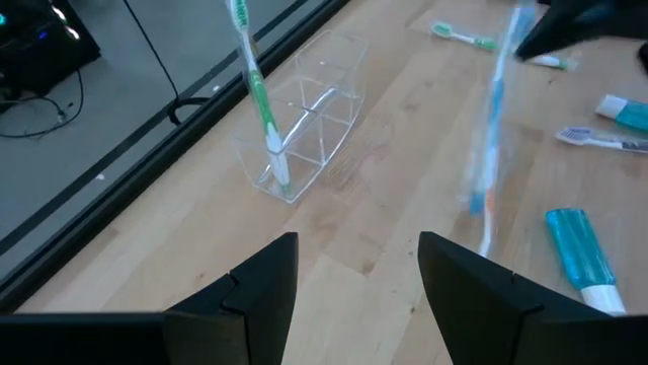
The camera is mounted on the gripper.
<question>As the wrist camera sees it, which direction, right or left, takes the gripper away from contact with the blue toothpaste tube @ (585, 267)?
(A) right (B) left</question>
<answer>(B)</answer>
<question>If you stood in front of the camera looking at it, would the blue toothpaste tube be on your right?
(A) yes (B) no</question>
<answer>(B)</answer>
